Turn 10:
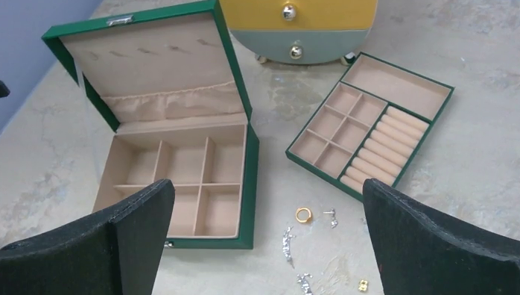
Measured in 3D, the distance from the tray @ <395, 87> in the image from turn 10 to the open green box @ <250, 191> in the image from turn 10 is 28 centimetres.
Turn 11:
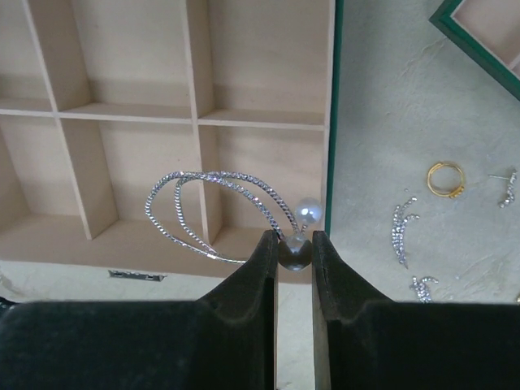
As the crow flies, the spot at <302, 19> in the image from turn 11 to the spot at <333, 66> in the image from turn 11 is 5 centimetres.
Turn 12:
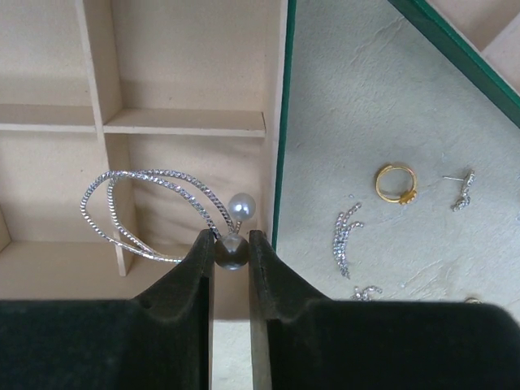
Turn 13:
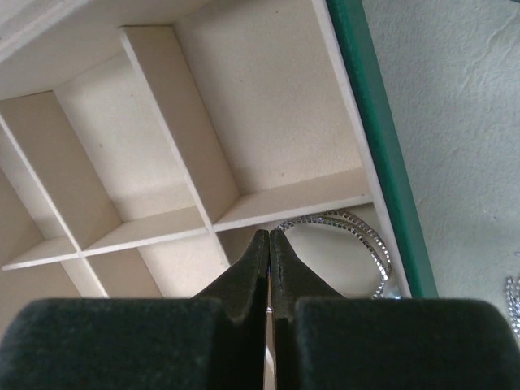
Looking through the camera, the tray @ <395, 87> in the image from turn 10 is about 51 centimetres away.
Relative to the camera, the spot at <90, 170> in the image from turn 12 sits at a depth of 18 centimetres.
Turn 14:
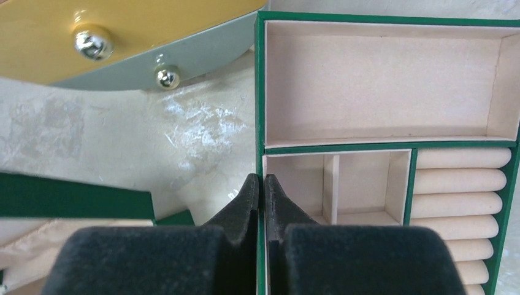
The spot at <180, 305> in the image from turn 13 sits 3 centimetres from the camera.
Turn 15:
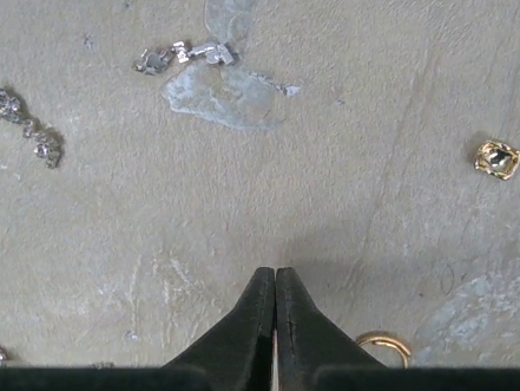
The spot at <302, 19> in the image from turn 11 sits 19 centimetres from the camera.
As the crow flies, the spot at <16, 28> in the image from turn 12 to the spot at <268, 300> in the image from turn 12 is 16 centimetres.
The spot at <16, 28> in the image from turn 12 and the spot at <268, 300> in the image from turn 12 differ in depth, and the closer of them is the spot at <268, 300> in the image from turn 12.
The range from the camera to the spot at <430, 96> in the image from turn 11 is 19 centimetres.
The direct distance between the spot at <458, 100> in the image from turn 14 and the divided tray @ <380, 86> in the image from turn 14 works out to 5 centimetres.
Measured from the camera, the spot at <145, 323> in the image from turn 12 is 4 centimetres away.
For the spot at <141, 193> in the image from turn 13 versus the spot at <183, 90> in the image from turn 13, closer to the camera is the spot at <183, 90> in the image from turn 13.
